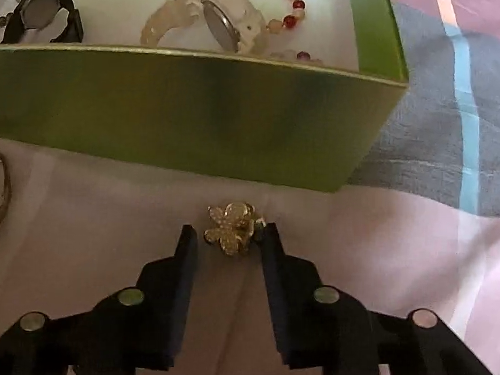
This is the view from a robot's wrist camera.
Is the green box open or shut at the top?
The green box is open at the top.
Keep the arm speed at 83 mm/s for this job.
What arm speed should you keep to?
83 mm/s
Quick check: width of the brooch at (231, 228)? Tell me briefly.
Around 2.0 centimeters, I'd say.
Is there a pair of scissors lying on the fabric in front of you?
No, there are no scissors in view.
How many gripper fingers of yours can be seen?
Two fingers
